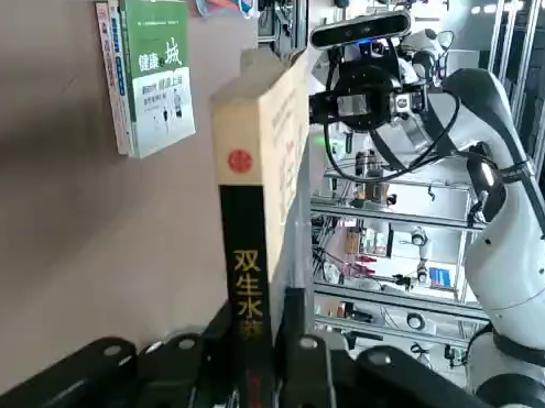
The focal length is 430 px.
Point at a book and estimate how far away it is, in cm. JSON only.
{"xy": [101, 6], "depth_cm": 60.1}
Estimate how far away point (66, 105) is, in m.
0.568
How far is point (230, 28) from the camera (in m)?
1.062
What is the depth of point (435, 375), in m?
0.097
